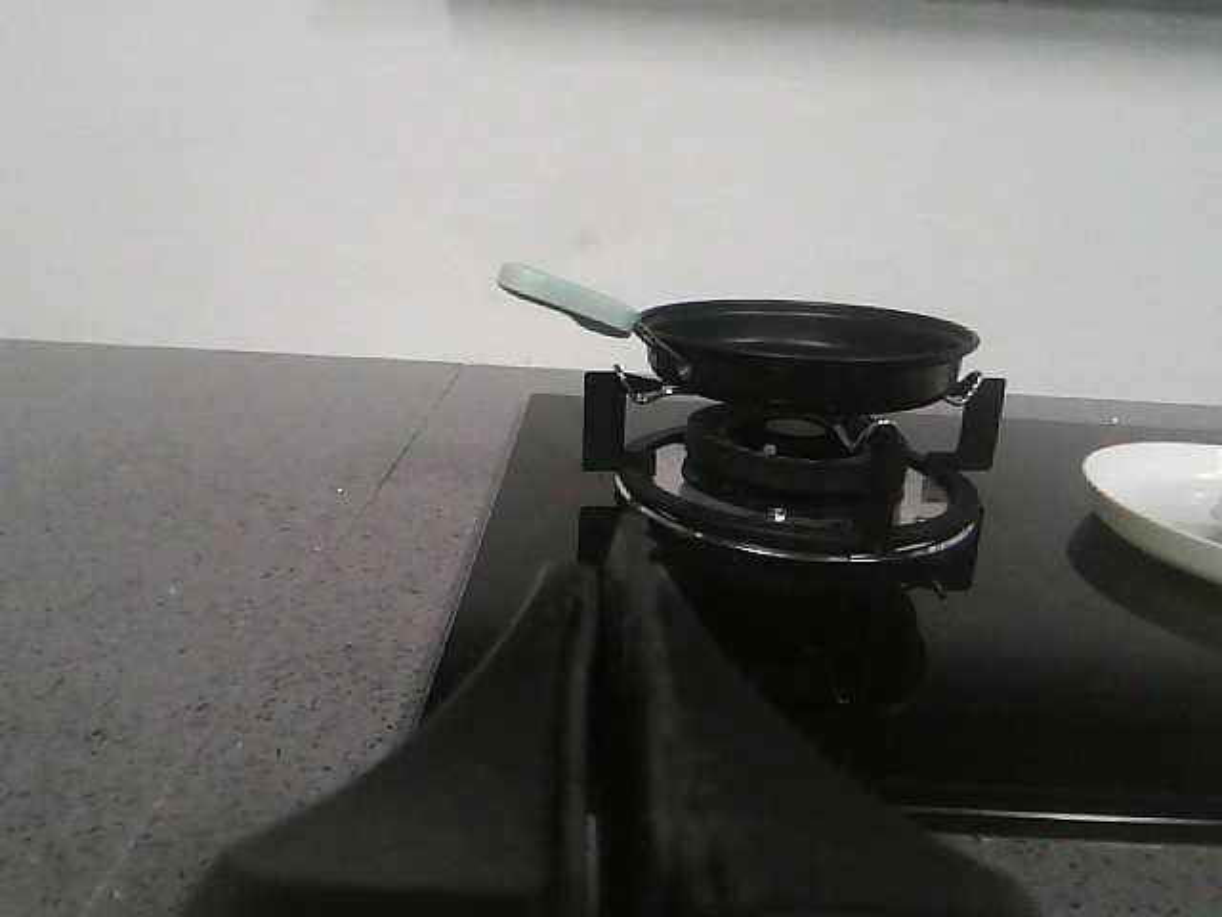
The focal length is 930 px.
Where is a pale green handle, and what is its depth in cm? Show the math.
Pixel: (596, 310)
Edge pixels: (501, 273), (633, 326)
Apparent size = sqrt((633 - 501)^2 + (326 - 273)^2) = 142 px
True size ≈ 6.2 cm
Depth = focal length * true size / apparent size = 930 * 6.2 / 142 = 40.6 cm
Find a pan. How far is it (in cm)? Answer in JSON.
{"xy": [808, 339], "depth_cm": 52.6}
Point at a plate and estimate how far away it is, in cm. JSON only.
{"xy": [1156, 491], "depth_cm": 49.3}
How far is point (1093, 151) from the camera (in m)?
0.698
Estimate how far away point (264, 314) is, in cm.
74.1
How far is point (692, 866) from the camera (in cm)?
6.0
